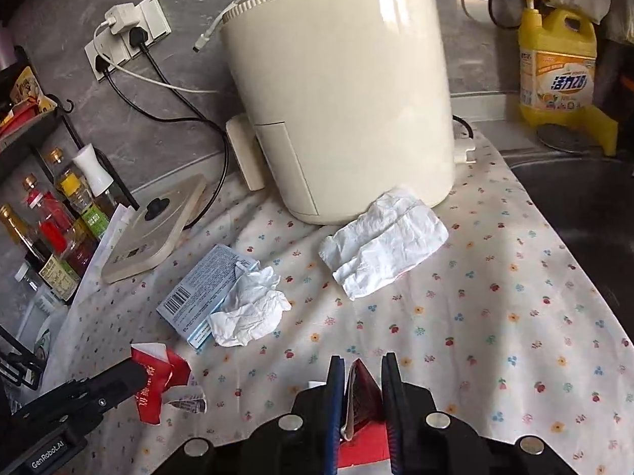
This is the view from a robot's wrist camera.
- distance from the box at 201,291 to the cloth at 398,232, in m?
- 0.203 m
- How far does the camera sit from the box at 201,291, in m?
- 0.282 m
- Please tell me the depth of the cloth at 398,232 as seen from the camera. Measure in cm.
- 29.1 cm
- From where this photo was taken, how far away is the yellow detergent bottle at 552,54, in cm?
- 30.3 cm
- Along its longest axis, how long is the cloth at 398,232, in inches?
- 4.4 in
